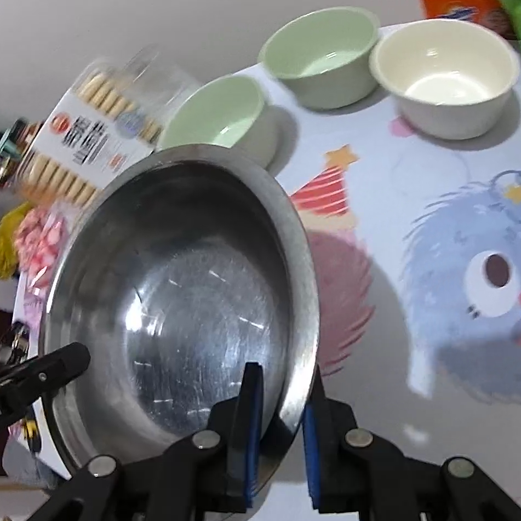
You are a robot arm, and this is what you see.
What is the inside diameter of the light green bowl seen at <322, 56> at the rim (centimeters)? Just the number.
10.6
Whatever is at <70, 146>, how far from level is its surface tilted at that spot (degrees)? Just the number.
75
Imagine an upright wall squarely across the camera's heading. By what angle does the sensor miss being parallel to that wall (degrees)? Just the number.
55
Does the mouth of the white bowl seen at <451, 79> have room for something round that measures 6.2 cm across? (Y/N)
Y
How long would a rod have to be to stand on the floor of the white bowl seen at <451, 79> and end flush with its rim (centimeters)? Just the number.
5.6
